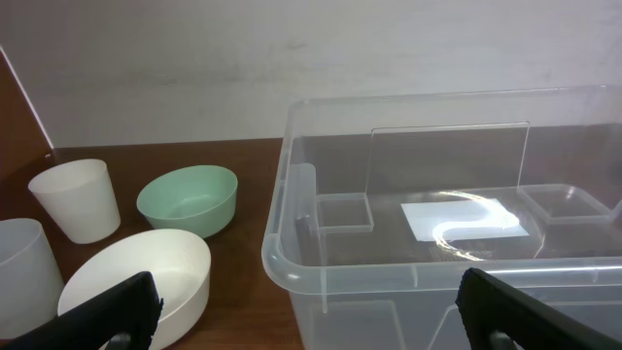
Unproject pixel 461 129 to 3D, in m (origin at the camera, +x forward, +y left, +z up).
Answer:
(0.379, -0.179, 0.056)

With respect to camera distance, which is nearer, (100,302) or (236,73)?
(100,302)

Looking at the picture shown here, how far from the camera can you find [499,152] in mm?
397

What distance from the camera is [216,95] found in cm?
59.6

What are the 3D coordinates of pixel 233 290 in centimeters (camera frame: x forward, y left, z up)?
(30.8, 7.7, -11.2)

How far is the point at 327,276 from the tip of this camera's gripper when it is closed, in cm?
5.5

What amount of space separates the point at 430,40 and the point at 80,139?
0.708 m

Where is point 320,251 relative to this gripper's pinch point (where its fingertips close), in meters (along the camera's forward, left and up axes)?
(0.242, -0.009, -0.047)

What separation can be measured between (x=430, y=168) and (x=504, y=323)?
13.76 inches

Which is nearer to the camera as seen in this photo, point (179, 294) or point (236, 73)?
point (179, 294)

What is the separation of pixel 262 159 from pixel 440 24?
0.381 metres

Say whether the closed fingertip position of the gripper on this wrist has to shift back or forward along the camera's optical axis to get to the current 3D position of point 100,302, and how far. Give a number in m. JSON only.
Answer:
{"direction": "back", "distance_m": 0.023}

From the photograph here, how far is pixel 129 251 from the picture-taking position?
1.002ft

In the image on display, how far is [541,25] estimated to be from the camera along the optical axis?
0.530m

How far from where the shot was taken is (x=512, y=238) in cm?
34.3

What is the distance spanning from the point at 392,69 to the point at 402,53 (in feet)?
0.102

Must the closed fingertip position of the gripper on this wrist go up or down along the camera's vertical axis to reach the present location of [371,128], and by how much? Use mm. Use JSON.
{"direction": "up", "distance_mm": 89}

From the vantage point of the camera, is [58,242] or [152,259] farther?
[58,242]

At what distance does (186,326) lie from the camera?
25.6 centimetres

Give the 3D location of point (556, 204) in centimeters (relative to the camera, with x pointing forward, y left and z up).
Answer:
(39.0, -30.5, -3.6)

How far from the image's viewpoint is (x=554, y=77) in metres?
0.570

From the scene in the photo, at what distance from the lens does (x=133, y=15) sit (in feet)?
1.747

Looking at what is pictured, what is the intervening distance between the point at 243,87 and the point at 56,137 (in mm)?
410

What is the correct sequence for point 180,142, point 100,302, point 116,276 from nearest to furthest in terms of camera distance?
point 100,302, point 116,276, point 180,142

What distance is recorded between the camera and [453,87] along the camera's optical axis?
582 mm

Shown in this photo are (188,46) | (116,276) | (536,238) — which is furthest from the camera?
(188,46)

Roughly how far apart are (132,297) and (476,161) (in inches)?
16.34
